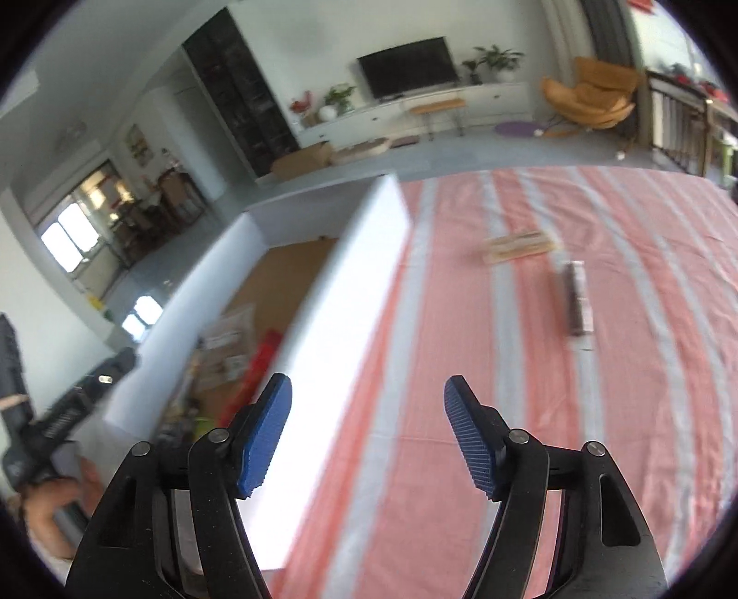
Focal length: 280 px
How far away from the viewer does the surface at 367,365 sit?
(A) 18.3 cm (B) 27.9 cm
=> (B)
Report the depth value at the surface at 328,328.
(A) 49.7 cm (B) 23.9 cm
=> (B)
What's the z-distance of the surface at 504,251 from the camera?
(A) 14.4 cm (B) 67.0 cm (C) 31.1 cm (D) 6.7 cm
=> (C)
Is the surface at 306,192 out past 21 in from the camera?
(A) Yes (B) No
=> (B)
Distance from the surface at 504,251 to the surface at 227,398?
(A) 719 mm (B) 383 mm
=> (B)
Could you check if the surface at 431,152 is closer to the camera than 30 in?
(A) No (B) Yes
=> (A)
